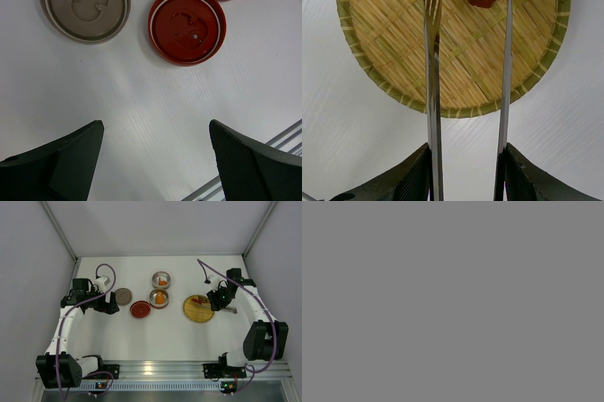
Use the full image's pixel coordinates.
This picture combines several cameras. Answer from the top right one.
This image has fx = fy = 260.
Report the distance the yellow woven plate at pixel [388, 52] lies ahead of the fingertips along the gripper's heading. About 98 millimetres
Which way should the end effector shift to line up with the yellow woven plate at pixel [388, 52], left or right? Left
